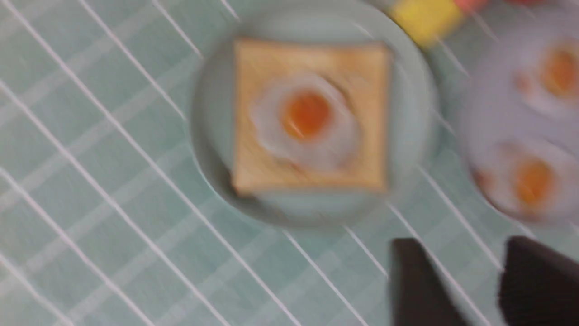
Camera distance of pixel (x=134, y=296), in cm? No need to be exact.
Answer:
31 centimeters
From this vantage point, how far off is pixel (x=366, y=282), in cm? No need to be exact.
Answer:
34 centimeters
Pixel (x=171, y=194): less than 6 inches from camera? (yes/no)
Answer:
no
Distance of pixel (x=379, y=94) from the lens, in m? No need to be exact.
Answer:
0.30 meters
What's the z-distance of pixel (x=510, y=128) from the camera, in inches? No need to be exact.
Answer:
14 inches
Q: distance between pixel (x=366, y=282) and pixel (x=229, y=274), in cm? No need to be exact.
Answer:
11 centimeters
